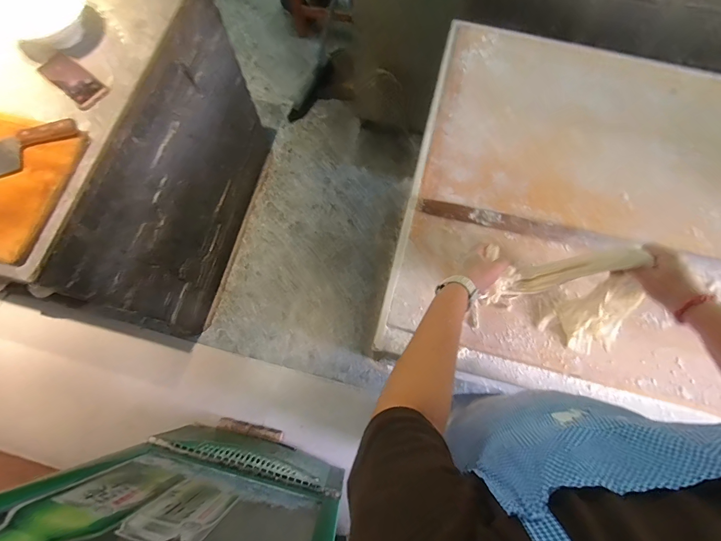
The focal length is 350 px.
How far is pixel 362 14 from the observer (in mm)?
1245

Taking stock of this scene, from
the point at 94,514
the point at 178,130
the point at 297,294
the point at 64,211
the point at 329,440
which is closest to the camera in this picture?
the point at 94,514

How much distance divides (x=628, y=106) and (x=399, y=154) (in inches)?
39.27

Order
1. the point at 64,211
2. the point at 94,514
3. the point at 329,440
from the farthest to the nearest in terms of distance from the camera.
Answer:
the point at 329,440 → the point at 64,211 → the point at 94,514

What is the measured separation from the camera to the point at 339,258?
5.071ft

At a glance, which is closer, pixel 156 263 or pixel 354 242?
pixel 156 263

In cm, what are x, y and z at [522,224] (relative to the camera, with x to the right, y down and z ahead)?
(32.9, -9.2, 71.0)

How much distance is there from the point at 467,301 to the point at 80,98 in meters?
0.965

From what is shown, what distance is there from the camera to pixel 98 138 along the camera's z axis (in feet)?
2.612

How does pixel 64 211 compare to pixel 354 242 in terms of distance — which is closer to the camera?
pixel 64 211

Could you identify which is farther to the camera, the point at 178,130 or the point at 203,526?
the point at 178,130

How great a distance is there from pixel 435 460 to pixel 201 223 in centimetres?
118.9

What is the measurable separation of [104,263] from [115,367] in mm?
772

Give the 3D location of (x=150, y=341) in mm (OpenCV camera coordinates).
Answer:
(-871, 296, 1458)

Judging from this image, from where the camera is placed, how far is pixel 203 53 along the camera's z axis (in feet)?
3.411

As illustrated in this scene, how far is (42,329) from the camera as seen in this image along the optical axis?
57.81 inches

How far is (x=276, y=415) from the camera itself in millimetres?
1386

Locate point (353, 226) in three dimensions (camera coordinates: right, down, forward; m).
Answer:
(-0.033, -0.199, 1.591)

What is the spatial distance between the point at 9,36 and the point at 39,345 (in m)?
1.165

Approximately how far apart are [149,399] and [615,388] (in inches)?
59.43

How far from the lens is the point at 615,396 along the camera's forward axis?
26.83 inches

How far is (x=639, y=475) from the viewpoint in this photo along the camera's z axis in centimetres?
23.9

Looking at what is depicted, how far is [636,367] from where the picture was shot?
67.4 cm
